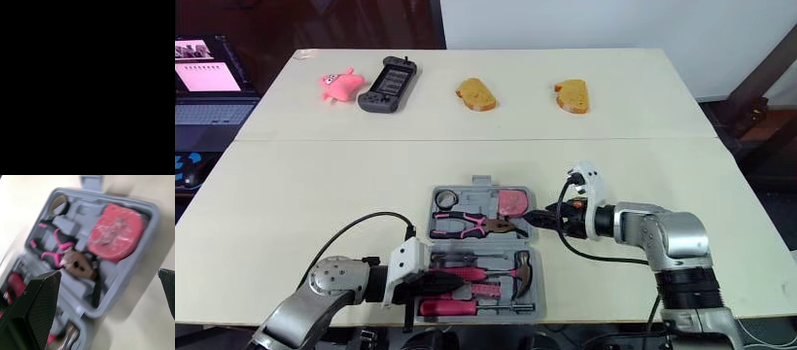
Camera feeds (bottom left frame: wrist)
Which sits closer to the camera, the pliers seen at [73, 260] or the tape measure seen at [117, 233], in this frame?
tape measure
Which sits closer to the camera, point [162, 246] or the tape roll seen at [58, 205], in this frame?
point [162, 246]
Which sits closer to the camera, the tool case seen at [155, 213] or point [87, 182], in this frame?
tool case seen at [155, 213]
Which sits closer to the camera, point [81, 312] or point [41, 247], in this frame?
point [81, 312]
